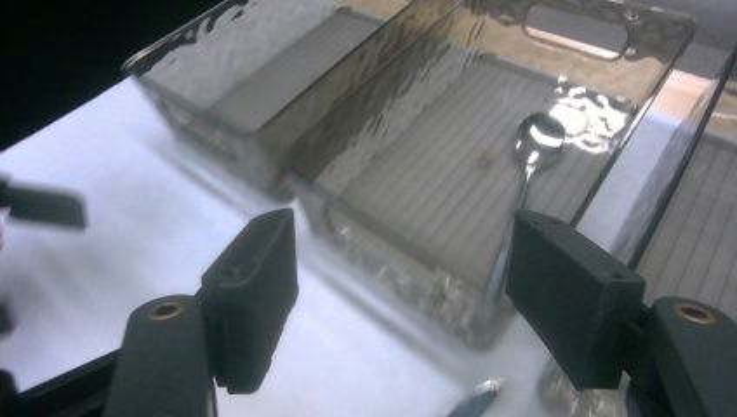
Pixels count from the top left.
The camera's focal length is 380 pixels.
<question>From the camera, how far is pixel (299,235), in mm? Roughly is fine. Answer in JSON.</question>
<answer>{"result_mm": 280}</answer>
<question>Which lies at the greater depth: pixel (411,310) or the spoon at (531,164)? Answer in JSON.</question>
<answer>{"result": "spoon at (531,164)"}</answer>
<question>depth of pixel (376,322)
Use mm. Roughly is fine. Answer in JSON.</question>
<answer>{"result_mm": 238}</answer>
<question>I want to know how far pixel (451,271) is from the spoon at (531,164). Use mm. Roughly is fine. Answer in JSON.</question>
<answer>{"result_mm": 166}</answer>
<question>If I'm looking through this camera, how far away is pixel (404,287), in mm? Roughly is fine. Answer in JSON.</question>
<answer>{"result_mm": 227}</answer>
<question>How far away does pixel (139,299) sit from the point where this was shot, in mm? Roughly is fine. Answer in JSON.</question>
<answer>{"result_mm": 261}</answer>
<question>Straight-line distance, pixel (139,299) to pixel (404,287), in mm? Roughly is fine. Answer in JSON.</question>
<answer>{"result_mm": 184}</answer>
